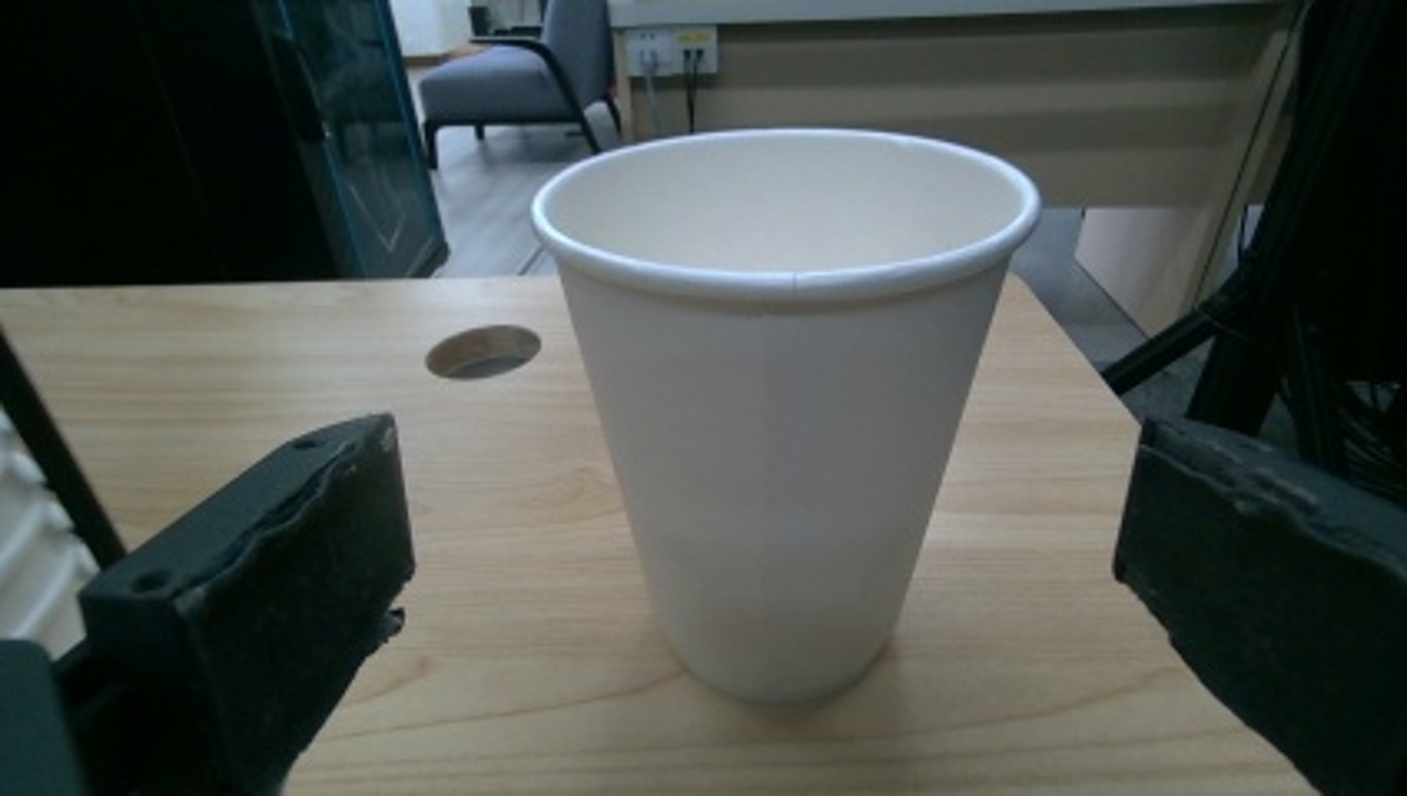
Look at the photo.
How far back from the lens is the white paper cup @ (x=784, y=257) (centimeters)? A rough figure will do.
17 cm
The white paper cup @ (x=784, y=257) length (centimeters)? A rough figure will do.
11 cm
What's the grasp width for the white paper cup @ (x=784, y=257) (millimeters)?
70 mm
